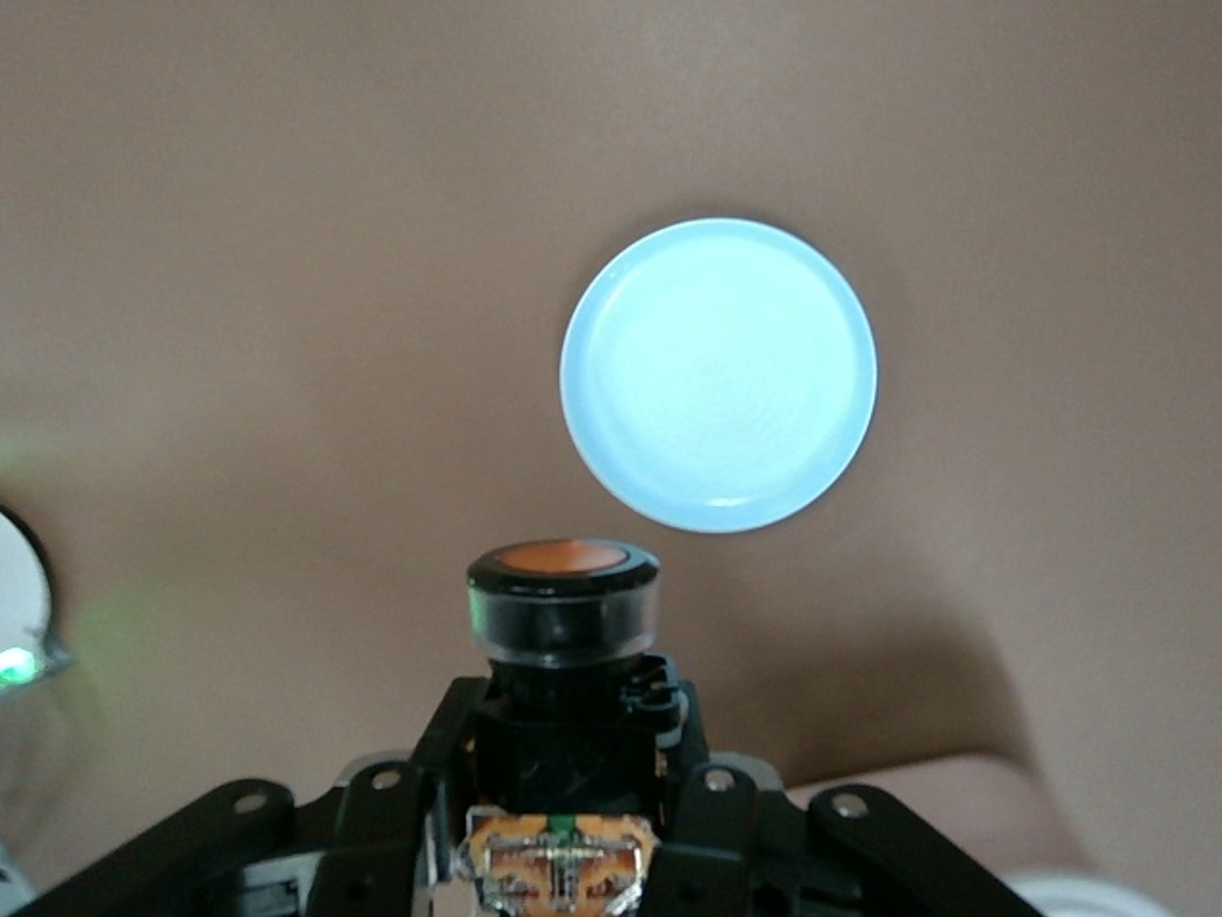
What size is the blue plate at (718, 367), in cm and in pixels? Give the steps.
Physical span ≈ 18.6 cm
Edges: (560, 375), (875, 375)
Span in pixels = 875 − 560 = 315 px
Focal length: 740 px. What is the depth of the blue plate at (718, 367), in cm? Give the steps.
Distance from the camera = focal length × physical span ÷ span in pixels = 740 × 18.6 ÷ 315 = 43.7 cm
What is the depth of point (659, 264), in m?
0.44
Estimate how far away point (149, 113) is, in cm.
48.1
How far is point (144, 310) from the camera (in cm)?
51.7
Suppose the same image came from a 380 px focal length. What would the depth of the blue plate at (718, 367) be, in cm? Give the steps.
Distance from the camera = focal length × physical span ÷ span in pixels = 380 × 18.6 ÷ 315 = 22.4 cm
